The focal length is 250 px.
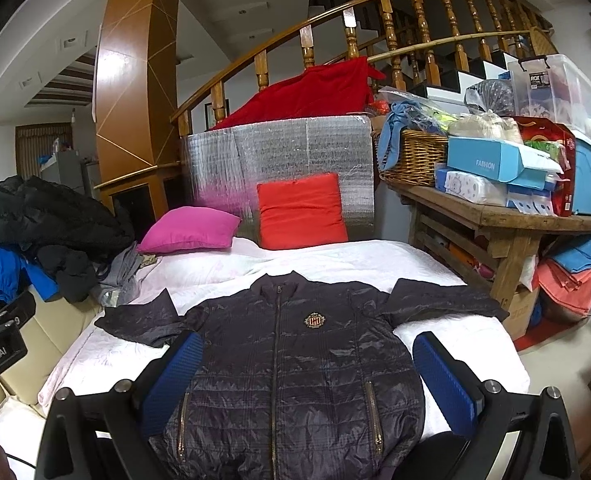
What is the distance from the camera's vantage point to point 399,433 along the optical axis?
0.277 meters

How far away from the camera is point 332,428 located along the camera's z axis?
11.97 inches

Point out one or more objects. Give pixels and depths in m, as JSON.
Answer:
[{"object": "white bed cover", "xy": [342, 259], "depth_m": 0.891}, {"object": "cluttered wooden bench", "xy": [507, 217], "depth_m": 0.485}, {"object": "dark quilted jacket", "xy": [297, 382], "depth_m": 0.391}]

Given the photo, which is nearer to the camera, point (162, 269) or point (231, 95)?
point (162, 269)

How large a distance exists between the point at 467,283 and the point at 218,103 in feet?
4.724

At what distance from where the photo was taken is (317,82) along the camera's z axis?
1.074 m

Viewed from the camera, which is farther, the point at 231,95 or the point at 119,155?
the point at 231,95

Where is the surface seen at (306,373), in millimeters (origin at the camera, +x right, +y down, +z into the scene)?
(18, 239, 410)

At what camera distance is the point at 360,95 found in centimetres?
107.1

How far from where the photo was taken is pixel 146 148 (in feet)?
3.203

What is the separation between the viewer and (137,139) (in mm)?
957

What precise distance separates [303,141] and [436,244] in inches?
32.39

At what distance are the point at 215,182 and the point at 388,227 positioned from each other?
3.149ft

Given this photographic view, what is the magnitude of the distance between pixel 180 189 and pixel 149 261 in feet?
1.676

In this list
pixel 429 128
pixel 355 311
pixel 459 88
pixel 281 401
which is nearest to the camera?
pixel 281 401

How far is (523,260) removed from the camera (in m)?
0.554

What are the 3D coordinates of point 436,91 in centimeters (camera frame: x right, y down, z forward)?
(77.6, -85.5, 108.0)

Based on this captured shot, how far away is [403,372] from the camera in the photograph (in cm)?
37.2
